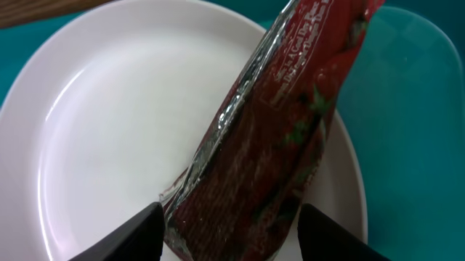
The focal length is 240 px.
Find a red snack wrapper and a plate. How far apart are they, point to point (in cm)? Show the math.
Red snack wrapper: at (233, 199), depth ≈ 8.2 cm
Plate: at (123, 83), depth ≈ 12.7 cm
Gap across the image ≈ 7.6 cm
Depth gap = 12.7 - 8.2 = 4.5 cm
Total distance = √(gap across the image² + depth gap²) = √(7.6² + 4.5²) = 8.8 cm
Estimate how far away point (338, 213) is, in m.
0.102
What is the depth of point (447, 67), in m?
0.092
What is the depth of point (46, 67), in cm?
12.5
